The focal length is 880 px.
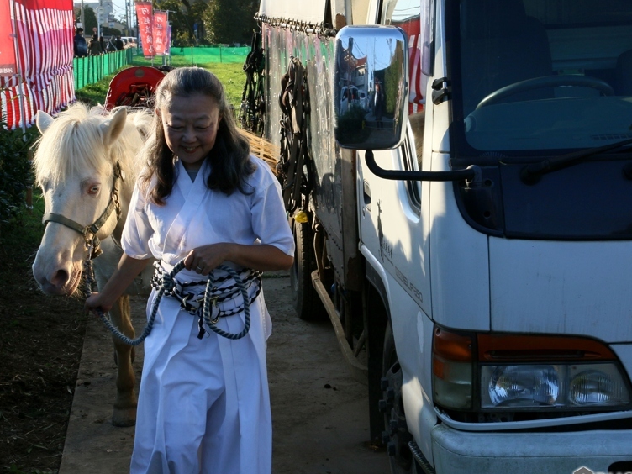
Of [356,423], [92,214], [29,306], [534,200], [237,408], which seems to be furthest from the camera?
[29,306]

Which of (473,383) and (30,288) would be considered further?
(30,288)

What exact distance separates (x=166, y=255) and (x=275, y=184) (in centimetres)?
45

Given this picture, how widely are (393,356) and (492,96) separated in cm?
112

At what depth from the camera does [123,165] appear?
412 centimetres

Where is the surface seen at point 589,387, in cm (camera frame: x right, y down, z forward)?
(71, 39, 233)

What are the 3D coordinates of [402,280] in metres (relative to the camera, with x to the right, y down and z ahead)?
(0.28, 0.14, 2.85)

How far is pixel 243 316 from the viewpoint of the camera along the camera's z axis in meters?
3.06

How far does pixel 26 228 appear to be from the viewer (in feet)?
29.9

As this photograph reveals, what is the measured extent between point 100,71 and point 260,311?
110ft

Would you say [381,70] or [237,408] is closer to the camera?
[381,70]

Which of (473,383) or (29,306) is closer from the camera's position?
(473,383)

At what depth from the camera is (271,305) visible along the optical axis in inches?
276

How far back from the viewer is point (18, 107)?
10713 millimetres

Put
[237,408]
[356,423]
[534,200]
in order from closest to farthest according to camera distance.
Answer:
[534,200]
[237,408]
[356,423]

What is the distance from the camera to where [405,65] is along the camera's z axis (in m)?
2.53

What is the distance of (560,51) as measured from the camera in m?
2.76

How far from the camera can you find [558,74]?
265cm

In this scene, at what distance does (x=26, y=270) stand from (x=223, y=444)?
5192 millimetres

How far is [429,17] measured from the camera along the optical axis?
2.71m

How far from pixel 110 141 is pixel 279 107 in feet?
8.08

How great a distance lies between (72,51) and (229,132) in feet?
58.4

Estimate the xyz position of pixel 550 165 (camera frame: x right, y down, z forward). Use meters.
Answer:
(0.60, -0.18, 2.28)
